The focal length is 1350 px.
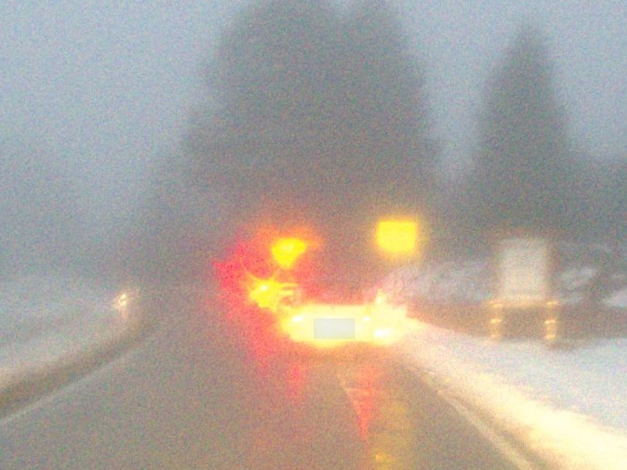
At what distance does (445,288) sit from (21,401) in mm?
18938

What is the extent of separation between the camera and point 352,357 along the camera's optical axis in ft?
78.4

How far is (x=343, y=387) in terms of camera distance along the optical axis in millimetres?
23862

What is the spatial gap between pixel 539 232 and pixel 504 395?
40.4 feet

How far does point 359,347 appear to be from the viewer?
23.9 meters

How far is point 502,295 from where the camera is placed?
28.1 m

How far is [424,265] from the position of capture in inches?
1357

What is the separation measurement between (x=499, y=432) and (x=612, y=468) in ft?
9.07

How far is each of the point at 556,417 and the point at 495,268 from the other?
49.1ft

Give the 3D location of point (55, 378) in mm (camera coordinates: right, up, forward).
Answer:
(-3728, -1978, 19588)

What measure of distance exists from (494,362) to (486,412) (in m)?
6.42

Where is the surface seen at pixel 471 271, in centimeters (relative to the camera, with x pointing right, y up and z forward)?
(406, -88, 3442)

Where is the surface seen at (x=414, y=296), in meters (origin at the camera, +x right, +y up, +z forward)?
(2.61, -1.51, 34.53)

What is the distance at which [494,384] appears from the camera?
17268mm

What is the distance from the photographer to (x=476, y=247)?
34.4 meters

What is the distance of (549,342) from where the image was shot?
28.0 metres

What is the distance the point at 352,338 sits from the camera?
78.4ft
